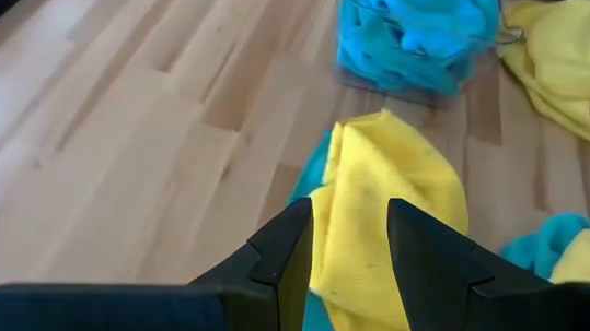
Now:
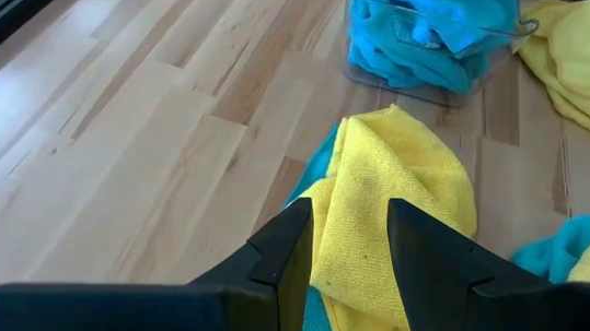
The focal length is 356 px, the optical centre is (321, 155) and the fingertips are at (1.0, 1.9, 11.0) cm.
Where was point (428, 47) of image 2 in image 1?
[418, 53]
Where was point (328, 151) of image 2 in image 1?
[323, 157]
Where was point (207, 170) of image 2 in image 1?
[202, 180]
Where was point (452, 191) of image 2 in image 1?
[446, 196]
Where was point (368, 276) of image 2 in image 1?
[371, 284]
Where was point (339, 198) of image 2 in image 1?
[340, 208]
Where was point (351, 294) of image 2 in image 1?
[355, 300]
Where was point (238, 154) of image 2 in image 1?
[231, 162]
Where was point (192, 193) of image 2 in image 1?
[188, 204]
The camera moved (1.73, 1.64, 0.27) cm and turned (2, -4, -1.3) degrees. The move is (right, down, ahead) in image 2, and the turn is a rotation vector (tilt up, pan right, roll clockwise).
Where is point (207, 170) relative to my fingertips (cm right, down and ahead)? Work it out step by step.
In image 1: (202, 180)
Lens distortion: small
Corrected for the turn = (202, 180) rotated by (-2, 4, 1.3) degrees = (228, 189)
Parallax in x = 228 - 207 = 21 px
Pixels from centre = 228 - 321 = -93 px
Depth = (focal length · move right - pixels from centre · move ahead) / parallax = (356 · 1.73 - (-93) · 0.27) / 21 = (615.88 - (-25.11)) / 21 = 640.99 / 21 = 30.5 cm
Right of the camera ≈ -9.9 cm
Down from the camera ≈ 1.4 cm
From the fingertips = (right, down, depth) - fingertips = (-9.9, 1.4, 30.5) - (1.0, 1.9, 11.0) = (-10.9, -0.5, 19.5) cm
If I closed now, would that point be between the fingertips? no
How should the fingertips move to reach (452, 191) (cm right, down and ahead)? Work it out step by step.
In image 1: (446, 196)
Lens distortion: small
Corrected for the turn = (446, 196) rotated by (-2, 4, 1.3) degrees = (474, 213)
Parallax in x = 474 - 452 = 22 px
Pixels from centre = 474 - 321 = 153 px
Depth = (focal length · move right - pixels from centre · move ahead) / parallax = (356 · 1.73 - 153 · 0.27) / 22 = (615.88 - 41.31) / 22 = 574.57 / 22 = 26.1 cm
Right of the camera = (x - centre x) · depth / focal length = (452 - 321) · 26.1 / 356 = 9.6 cm
Down from the camera = (y - centre y) · depth / focal length = (191 - 155) · 26.1 / 356 = 2.6 cm
From the fingertips = (right, down, depth) - fingertips = (9.6, 2.6, 26.1) - (1.0, 1.9, 11.0) = (8.6, 0.7, 15.1) cm
If I closed now, would that point be between the fingertips? no
